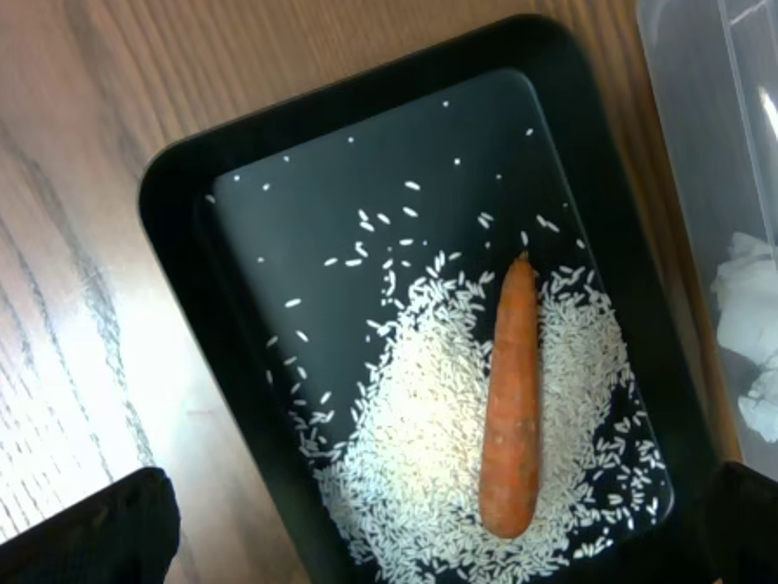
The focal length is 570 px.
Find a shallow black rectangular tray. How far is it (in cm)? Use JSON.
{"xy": [521, 51], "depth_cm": 25.0}
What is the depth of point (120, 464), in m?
0.261
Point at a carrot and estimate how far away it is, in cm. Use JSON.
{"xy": [509, 454], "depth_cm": 25.5}
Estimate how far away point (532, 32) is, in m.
0.234
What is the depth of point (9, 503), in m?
0.256
